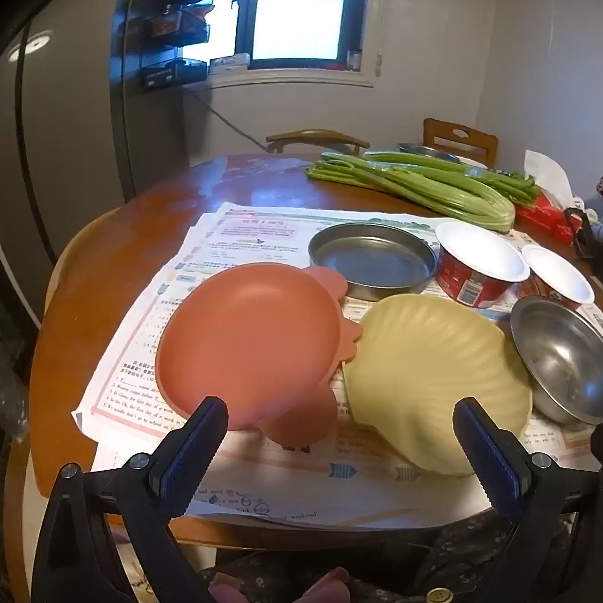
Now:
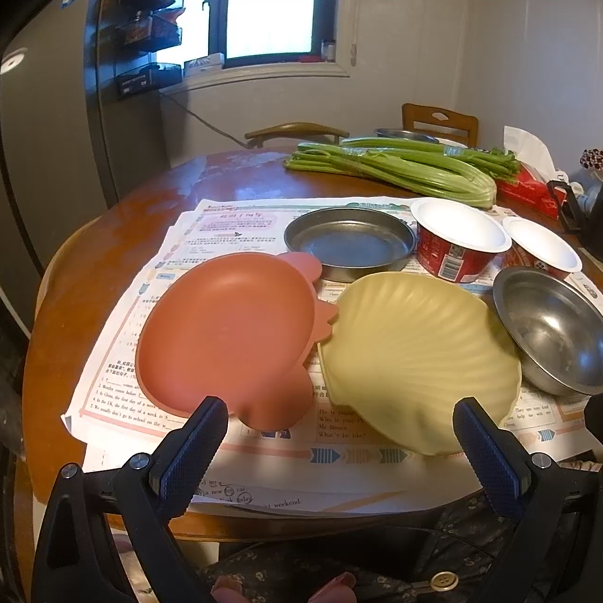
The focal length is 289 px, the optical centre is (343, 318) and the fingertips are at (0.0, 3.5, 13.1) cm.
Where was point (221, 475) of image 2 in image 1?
[239, 485]
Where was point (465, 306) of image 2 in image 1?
[483, 333]
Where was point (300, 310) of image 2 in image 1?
[325, 327]
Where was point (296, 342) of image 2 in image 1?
[321, 359]
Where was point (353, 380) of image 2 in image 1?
[373, 399]
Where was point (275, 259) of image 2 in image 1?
[301, 272]
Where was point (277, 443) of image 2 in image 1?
[296, 457]
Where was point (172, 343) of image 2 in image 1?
[193, 349]
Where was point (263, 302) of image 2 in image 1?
[286, 315]
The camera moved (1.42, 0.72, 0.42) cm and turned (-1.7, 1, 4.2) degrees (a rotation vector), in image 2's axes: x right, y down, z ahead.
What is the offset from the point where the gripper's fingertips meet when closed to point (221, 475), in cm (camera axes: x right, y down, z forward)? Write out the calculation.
Match in image 1: (239, 485)
Lens distortion: too large to triangulate
Depth by eye ≈ 14.0 cm
Right of the camera ≈ -7.1 cm
Down from the camera ≈ 9.2 cm
From the fingertips = (right, down, depth) - fingertips = (-7.1, 9.2, 14.0) - (0.0, 3.5, 13.1) = (-7.1, 5.7, 0.9) cm
Is that point where the fingertips would close? no
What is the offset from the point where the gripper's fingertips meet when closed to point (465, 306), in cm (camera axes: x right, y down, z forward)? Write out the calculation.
Match in image 1: (483, 333)
Lens distortion: too large to triangulate
Depth by eye ≈ 22.1 cm
Right of the camera ≈ 10.0 cm
Down from the camera ≈ -0.9 cm
From the fingertips = (right, down, depth) - fingertips = (10.0, -0.9, 22.1) - (0.0, 3.5, 13.1) = (10.0, -4.4, 9.0) cm
Is that point where the fingertips would close? no
